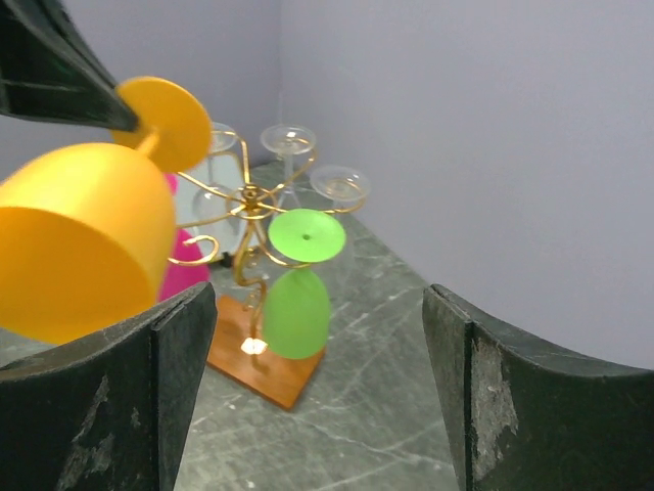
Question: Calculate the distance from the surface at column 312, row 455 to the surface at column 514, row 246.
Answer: 44.5 centimetres

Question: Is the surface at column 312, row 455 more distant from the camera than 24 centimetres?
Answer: yes

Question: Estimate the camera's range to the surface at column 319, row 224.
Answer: 41.0 centimetres

